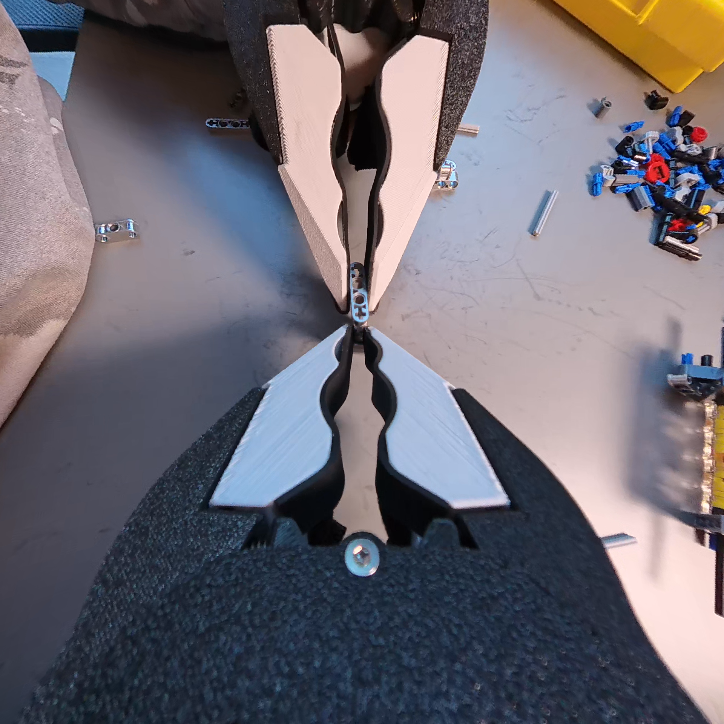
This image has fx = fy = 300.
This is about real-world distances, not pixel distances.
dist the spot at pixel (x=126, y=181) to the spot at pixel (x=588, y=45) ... 375mm
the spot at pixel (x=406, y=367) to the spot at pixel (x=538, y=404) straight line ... 116mm
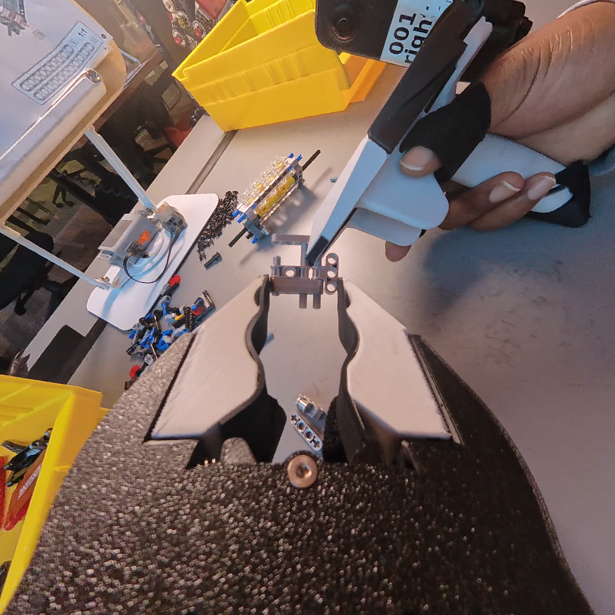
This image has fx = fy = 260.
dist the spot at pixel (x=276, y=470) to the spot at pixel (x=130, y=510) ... 28mm
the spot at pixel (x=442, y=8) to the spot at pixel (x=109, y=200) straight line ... 1935mm
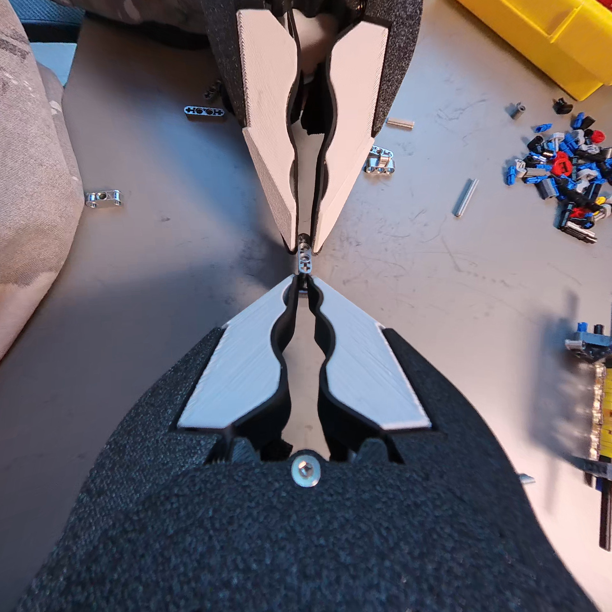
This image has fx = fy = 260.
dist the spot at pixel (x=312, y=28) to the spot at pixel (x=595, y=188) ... 253mm
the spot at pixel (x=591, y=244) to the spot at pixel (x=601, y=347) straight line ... 93mm
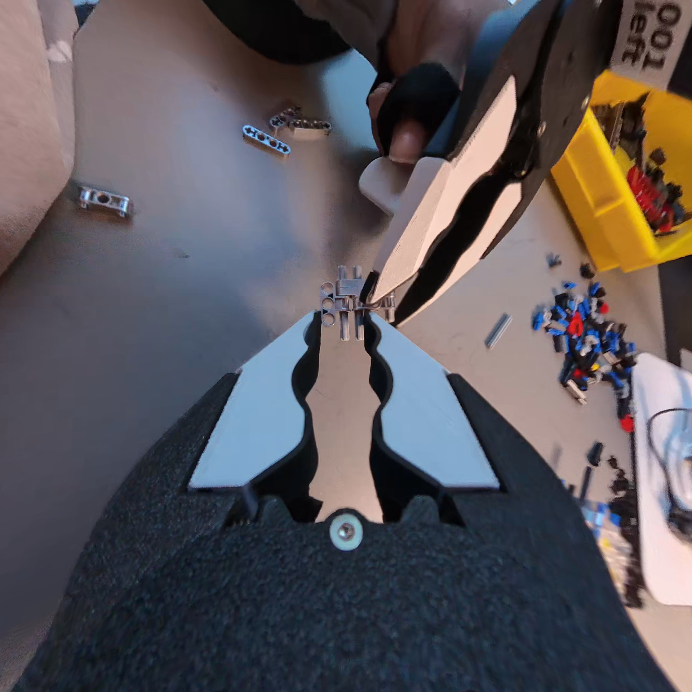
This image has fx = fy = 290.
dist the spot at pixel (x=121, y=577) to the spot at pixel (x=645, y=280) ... 508mm
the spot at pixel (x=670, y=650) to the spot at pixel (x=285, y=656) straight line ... 416mm
